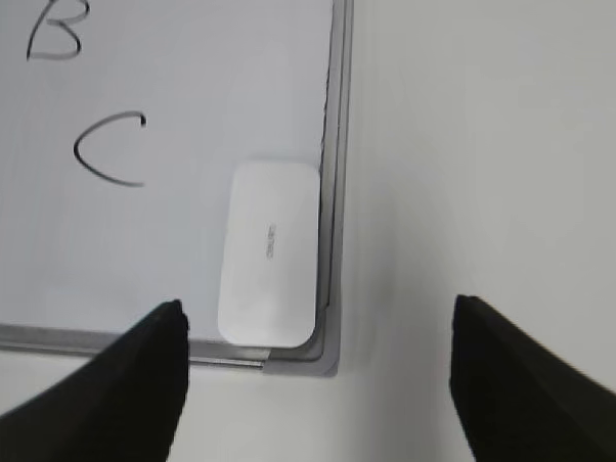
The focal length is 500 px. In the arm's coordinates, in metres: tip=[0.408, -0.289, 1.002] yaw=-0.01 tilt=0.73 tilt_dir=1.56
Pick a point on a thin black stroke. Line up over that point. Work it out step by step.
Thin black stroke: pixel (127, 114)
Going straight down, the gripper lands at: (311, 363)
Offset right in the image ≈ -0.144 m
Offset up in the image ≈ 0.193 m
Image right, in the arm's axes = (cos(yaw), sin(yaw)) = (cos(-0.01), sin(-0.01)) = (1.000, -0.010)
Image up, in the arm's axes = (-sin(yaw), cos(yaw)) = (0.010, 1.000)
Move = offset right × image right + offset up × image up = -0.144 × (1.000, -0.010) + 0.193 × (0.010, 1.000) = (-0.142, 0.194) m
New position = tip + move = (0.408, -0.289) + (-0.142, 0.194) = (0.266, -0.095) m
Length of the move = √((-0.142)² + 0.194²) = 0.240 m
Already lined up (within 0.02 m)? 0.240 ≥ 0.02, so no
